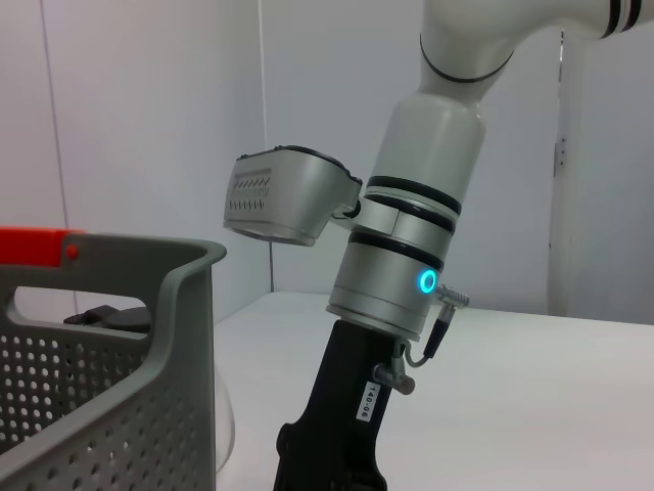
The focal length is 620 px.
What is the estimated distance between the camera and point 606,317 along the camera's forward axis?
31.80 inches

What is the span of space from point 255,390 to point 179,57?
0.380m

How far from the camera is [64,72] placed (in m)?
0.549

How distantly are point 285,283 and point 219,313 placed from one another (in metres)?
0.155

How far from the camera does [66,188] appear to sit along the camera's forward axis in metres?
0.555

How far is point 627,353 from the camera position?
25.76 inches

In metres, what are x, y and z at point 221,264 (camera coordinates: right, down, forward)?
(-0.128, 0.019, 0.805)

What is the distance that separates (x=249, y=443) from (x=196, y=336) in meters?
0.224

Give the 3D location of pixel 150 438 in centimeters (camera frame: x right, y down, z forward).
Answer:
(-7.4, 8.3, 27.5)

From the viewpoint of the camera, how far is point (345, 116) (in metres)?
0.859

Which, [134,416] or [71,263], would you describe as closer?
[134,416]

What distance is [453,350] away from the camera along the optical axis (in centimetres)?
67.5

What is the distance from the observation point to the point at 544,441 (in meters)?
0.489

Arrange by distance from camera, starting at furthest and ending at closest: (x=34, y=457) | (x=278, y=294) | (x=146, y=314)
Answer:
(x=278, y=294) → (x=146, y=314) → (x=34, y=457)

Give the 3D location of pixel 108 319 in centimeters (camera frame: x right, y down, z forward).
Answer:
(-15.1, 5.0, 44.9)

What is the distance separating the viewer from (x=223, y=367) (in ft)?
2.134

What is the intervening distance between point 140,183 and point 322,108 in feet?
1.035

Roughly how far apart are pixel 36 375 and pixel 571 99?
668mm

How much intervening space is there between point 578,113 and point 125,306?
1.901ft

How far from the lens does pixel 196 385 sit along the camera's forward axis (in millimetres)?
311

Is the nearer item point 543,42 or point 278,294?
point 543,42

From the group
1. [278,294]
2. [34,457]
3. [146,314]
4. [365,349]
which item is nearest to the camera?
[34,457]

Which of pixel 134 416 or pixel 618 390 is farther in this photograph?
pixel 618 390
